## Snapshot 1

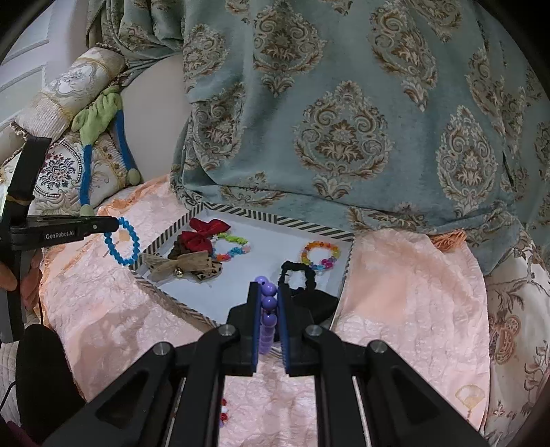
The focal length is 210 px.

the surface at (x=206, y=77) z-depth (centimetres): 42
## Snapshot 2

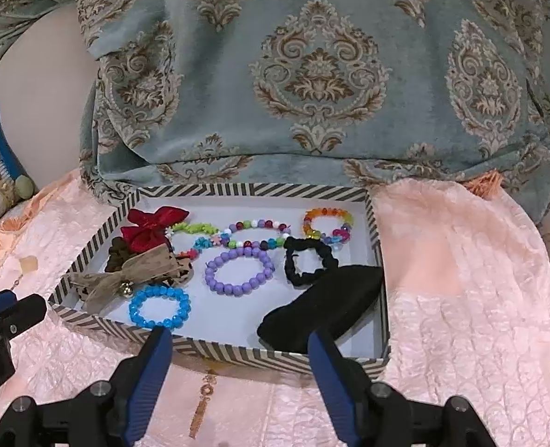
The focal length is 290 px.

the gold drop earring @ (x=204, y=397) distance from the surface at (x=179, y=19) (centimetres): 51
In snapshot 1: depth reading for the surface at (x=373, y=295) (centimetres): 27
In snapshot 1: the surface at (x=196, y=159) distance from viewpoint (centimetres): 52
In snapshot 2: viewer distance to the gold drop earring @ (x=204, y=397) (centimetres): 18
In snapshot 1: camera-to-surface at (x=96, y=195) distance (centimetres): 62
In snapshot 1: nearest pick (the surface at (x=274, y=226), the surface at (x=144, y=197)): surface at (x=274, y=226)
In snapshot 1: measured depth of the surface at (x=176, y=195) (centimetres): 55
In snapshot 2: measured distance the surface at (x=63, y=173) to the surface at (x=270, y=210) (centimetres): 62
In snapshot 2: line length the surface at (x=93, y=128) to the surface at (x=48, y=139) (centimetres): 25
